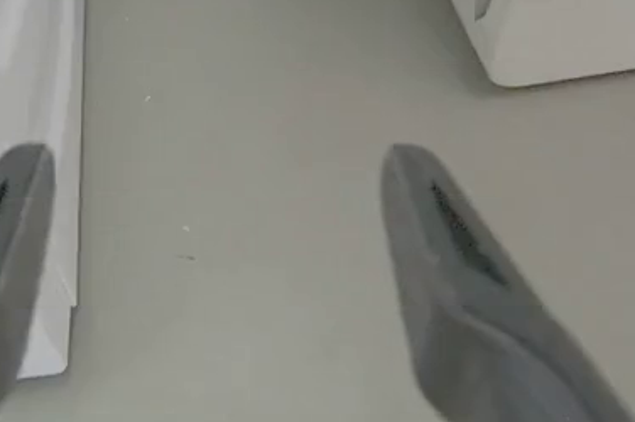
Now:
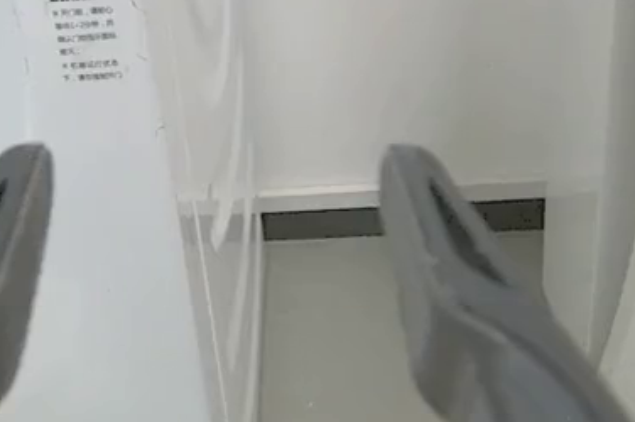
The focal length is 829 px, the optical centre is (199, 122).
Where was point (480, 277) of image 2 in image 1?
on the gripper
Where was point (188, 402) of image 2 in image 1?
out of view
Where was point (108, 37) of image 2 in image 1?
out of view
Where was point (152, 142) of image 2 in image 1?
out of view
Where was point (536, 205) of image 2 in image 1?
out of view
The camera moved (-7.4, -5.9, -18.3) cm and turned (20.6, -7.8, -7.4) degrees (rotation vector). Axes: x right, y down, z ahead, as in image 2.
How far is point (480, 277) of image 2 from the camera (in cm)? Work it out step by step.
In image 1: it moves with the camera, so can't triangulate
Estimated depth ≈ 9.0 cm
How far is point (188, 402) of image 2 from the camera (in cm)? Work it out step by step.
In image 1: out of view, so can't triangulate
Estimated depth ≈ 49.4 cm
